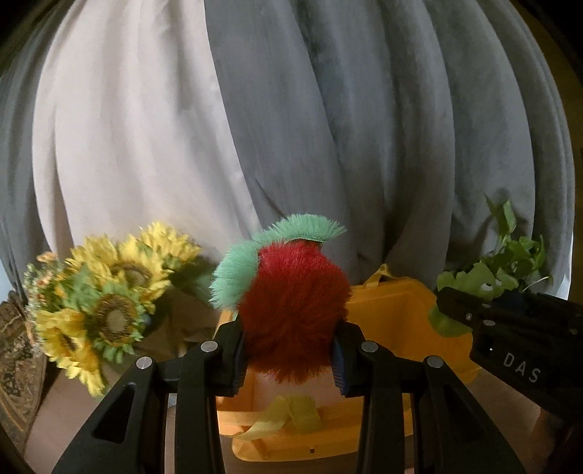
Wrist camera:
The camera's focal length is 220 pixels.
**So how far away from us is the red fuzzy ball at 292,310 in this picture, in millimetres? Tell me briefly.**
About 87mm from the camera.

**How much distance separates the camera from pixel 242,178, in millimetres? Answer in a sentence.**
The depth is 355mm.

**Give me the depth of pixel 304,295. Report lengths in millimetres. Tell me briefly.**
Estimated at 89mm.

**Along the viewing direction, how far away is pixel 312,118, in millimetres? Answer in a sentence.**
I'd say 236mm.

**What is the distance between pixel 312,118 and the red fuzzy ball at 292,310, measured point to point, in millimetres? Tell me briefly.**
Just about 235mm.

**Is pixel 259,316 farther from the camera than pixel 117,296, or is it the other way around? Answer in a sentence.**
Pixel 117,296 is deeper.

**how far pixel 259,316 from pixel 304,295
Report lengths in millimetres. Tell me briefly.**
approx 20mm

